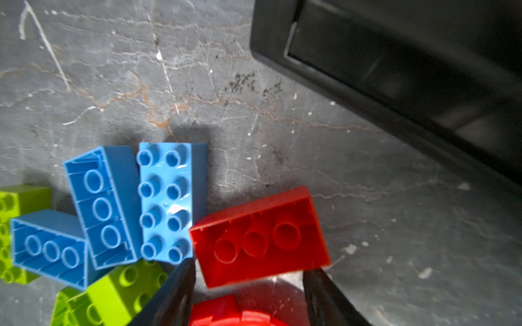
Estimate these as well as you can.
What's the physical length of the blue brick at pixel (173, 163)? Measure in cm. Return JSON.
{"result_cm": 6.1}
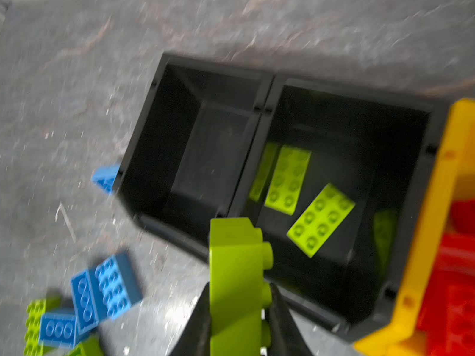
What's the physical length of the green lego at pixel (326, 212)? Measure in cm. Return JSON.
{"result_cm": 6.5}
